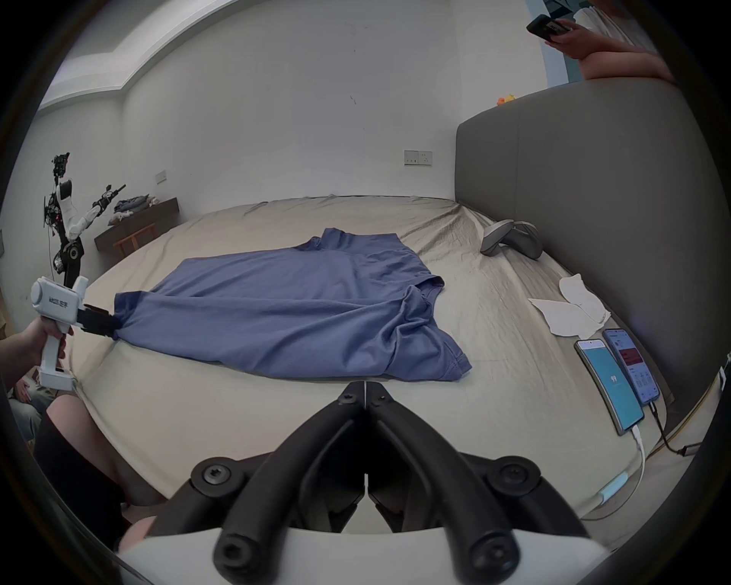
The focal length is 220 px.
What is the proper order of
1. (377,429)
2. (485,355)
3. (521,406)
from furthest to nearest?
(485,355)
(521,406)
(377,429)

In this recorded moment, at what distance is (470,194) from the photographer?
37.61 inches

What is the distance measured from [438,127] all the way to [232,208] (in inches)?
60.56

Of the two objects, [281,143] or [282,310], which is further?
[281,143]

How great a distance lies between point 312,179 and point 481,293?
131.5 centimetres

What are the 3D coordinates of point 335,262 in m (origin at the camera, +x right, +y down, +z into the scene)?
(-0.059, -0.060, 0.425)

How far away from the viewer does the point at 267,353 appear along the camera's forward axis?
21.2cm

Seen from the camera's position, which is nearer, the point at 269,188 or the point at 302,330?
the point at 302,330

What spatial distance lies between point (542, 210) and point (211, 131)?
6.523 feet

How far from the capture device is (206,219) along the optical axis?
1.155m

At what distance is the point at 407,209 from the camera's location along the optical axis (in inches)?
34.91

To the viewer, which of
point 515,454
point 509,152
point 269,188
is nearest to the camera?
point 515,454

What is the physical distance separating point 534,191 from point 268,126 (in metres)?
1.511

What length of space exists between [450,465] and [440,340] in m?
0.187

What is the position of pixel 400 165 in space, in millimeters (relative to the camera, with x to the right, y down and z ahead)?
(219, -790, 1186)

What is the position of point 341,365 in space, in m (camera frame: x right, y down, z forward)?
(-0.024, 0.072, 0.207)

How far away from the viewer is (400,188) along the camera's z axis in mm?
1265

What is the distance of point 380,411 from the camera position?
79mm

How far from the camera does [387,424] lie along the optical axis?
0.237 feet

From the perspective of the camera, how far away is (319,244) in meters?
0.492

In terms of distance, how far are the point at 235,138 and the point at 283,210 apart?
2.721ft

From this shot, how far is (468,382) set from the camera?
0.196 m

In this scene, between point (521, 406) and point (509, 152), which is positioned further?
point (509, 152)
